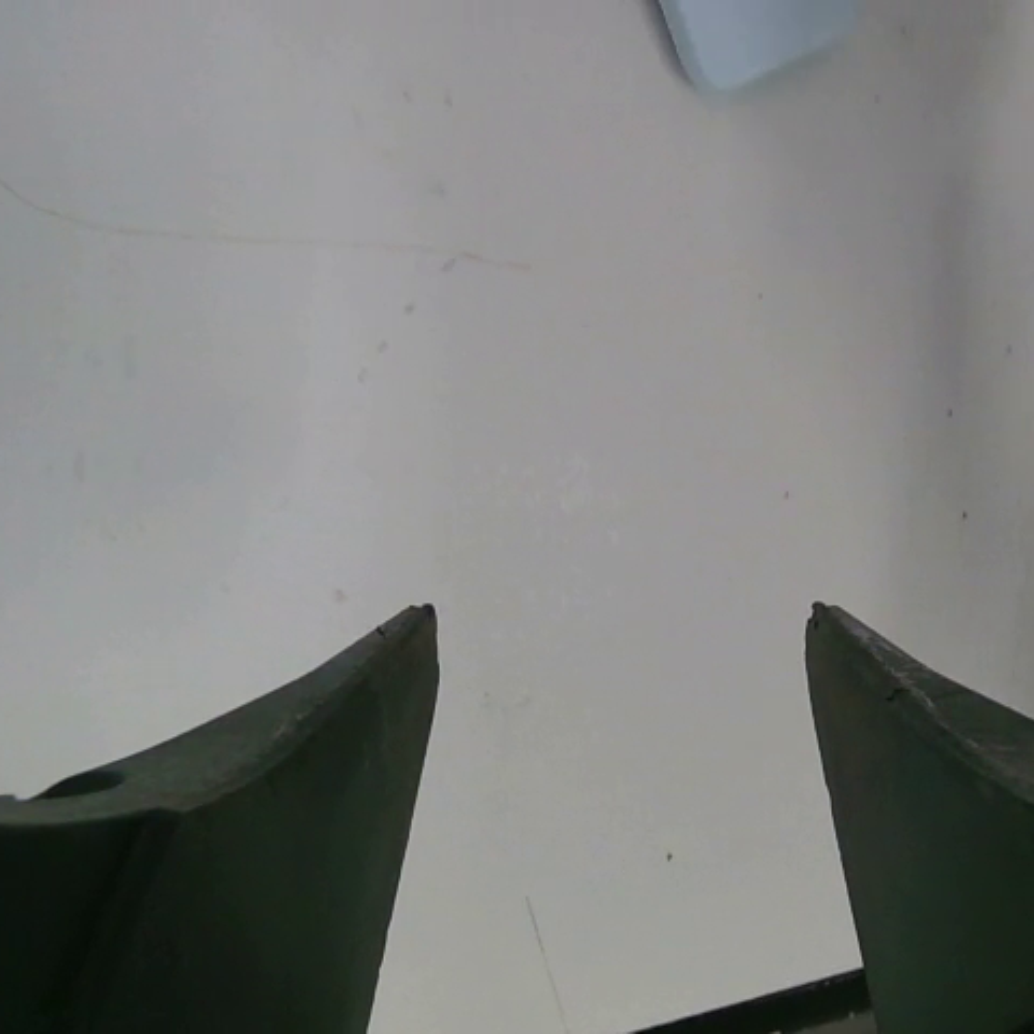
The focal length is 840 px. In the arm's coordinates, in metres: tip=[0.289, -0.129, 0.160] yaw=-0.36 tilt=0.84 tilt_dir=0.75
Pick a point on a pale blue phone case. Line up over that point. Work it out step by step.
Pale blue phone case: pixel (733, 42)
Going straight down, the gripper lands at: (422, 511)
Offset right in the picture ≈ 0.114 m
Offset up in the picture ≈ 0.162 m
Picture right, in the arm's axes = (cos(yaw), sin(yaw)) = (cos(-0.36), sin(-0.36)) = (0.936, -0.352)
Picture up, in the arm's axes = (-sin(yaw), cos(yaw)) = (0.352, 0.936)
Move = offset right · picture right + offset up · picture up = 0.114 · (0.936, -0.352) + 0.162 · (0.352, 0.936) = (0.164, 0.112) m
Goal = tip + move = (0.289, -0.129) + (0.164, 0.112) = (0.453, -0.017) m
Length of the move = √(0.164² + 0.112²) = 0.199 m
Lined up to begin with (within 0.02 m)? 0.199 ≥ 0.02, so no
